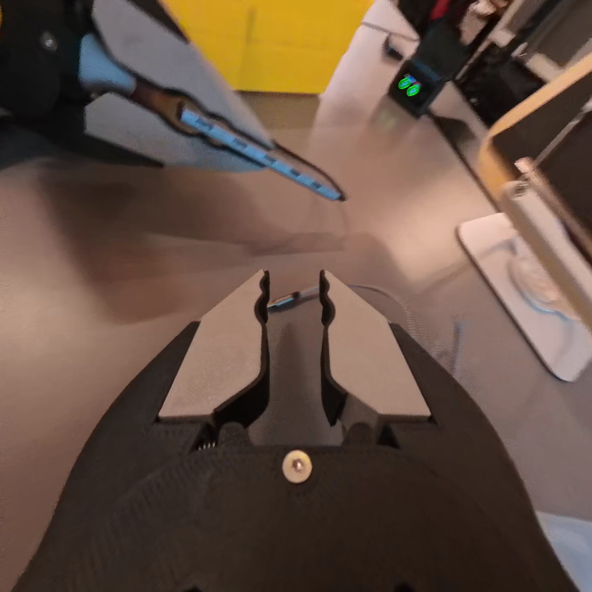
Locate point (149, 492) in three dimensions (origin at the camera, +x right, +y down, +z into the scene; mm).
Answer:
(-27, 36, 46)

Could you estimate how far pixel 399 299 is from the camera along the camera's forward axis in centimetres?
25.3

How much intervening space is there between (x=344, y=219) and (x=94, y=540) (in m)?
0.28

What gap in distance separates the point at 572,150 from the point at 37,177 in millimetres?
434

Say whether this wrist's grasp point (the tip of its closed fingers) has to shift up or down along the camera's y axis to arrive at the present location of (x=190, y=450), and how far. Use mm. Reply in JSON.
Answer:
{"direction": "down", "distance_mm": 49}

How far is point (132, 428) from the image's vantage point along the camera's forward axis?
0.06m

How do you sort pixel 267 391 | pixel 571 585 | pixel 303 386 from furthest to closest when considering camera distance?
pixel 303 386 → pixel 267 391 → pixel 571 585

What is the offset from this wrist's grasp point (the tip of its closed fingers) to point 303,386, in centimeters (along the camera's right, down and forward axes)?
(0.6, 8.2, 3.3)

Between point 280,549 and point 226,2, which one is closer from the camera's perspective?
point 280,549

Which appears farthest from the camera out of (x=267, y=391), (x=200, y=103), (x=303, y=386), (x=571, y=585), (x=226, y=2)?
(x=226, y=2)

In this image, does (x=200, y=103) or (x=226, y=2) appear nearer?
(x=200, y=103)

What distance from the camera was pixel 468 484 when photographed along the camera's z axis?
0.166ft

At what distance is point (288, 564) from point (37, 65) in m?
0.21

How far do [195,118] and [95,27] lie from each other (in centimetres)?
6.3

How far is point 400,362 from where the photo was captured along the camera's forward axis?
0.08 meters

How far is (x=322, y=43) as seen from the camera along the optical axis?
0.926 feet

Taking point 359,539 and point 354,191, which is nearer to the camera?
point 359,539

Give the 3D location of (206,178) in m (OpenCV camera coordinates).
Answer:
(-0.083, -0.109, 0.230)

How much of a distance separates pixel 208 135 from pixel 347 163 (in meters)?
0.22

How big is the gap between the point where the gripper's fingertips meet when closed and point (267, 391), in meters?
0.09

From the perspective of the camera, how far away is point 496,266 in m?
0.33

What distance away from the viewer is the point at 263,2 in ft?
0.74

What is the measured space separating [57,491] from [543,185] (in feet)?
1.36

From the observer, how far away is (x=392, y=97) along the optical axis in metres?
0.42

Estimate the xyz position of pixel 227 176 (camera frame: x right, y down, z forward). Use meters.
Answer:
(-0.066, -0.115, 0.240)

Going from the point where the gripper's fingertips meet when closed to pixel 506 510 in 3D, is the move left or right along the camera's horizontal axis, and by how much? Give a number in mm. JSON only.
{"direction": "right", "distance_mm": 41}

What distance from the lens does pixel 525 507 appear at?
0.05 meters
